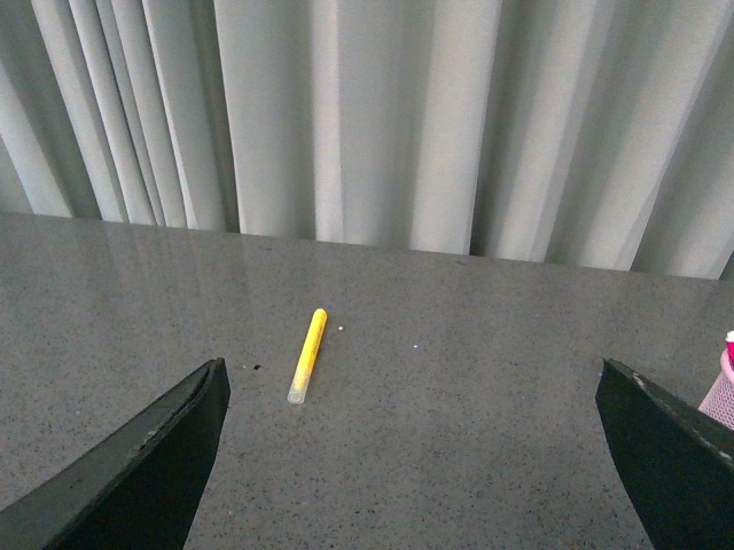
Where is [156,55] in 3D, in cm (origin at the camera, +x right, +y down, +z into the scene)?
(-25.7, -27.6, 55.3)

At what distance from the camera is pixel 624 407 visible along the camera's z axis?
0.296 ft

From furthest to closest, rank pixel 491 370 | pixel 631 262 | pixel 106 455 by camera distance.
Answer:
pixel 631 262, pixel 491 370, pixel 106 455

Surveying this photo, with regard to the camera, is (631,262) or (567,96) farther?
(631,262)

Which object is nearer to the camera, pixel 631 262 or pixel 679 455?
pixel 679 455

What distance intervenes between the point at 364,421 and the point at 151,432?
34.4 centimetres

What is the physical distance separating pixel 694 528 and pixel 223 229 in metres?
0.744

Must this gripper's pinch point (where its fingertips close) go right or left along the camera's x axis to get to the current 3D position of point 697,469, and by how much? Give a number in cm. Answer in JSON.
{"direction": "right", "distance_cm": 4.4}

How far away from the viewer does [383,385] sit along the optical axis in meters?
0.440

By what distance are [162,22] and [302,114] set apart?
7.63 inches

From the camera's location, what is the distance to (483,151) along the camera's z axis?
624 mm

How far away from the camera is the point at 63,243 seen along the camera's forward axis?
663 millimetres

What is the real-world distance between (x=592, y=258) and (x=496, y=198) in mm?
172

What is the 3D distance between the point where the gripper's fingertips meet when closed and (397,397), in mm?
338

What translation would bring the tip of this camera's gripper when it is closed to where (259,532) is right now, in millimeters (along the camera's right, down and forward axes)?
(-83, 151, 211)

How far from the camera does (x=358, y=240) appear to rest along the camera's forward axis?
68.8cm

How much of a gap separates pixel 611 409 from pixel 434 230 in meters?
0.584

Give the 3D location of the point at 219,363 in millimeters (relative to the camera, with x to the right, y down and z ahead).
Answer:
(-32, 18, 98)

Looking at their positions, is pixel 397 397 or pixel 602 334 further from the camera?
pixel 602 334

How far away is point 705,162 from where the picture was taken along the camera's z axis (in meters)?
0.602

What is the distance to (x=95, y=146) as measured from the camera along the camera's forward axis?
2.129 ft

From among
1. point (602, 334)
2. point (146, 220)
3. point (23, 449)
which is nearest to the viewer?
point (23, 449)

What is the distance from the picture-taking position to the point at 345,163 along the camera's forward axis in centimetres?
61.7

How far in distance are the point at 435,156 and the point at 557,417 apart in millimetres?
360

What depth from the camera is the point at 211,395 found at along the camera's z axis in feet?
0.298

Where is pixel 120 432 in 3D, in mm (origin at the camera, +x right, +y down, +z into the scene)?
(-40, 25, 74)

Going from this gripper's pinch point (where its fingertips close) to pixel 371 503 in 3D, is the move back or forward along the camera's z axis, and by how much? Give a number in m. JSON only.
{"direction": "forward", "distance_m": 0.233}
